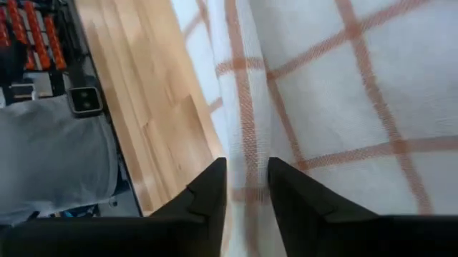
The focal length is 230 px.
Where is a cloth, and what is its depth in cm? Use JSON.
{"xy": [59, 159], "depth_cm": 64.8}
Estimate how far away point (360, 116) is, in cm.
13.1
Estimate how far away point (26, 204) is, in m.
0.60
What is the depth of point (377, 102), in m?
0.12
